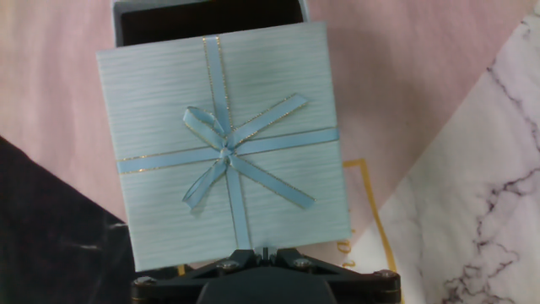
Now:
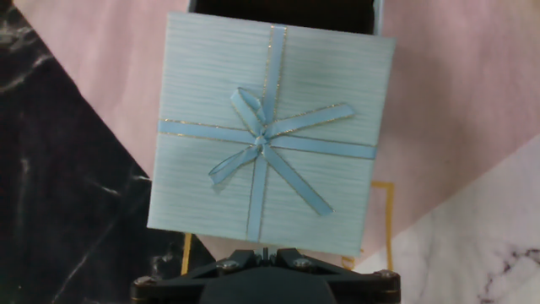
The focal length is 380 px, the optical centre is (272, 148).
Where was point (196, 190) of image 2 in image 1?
[174, 220]
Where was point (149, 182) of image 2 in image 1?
[126, 227]
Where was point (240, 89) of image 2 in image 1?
[189, 108]
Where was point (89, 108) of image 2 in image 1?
[43, 171]
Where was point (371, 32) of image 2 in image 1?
[301, 20]
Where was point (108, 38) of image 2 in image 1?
[44, 95]
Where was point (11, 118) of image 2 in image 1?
out of view
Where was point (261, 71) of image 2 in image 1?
[205, 85]
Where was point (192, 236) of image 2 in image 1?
[185, 265]
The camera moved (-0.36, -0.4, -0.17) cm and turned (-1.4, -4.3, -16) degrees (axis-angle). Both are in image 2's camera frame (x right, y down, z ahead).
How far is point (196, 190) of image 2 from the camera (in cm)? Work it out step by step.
Match in image 1: (174, 220)
Lens distortion: small
Corrected for the turn = (174, 220) rotated by (1.4, 4.3, 16) degrees = (190, 184)
Disparity in x = 190 - 196 = -6 px, too small to triangulate
Estimated depth ≈ 26.6 cm
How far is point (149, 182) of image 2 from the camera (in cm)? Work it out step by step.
Match in image 1: (126, 227)
Lens distortion: small
Corrected for the turn = (126, 227) rotated by (1.4, 4.3, 16) degrees = (144, 177)
Disparity in x = 144 - 149 = -5 px, too small to triangulate
Estimated depth ≈ 33.3 cm
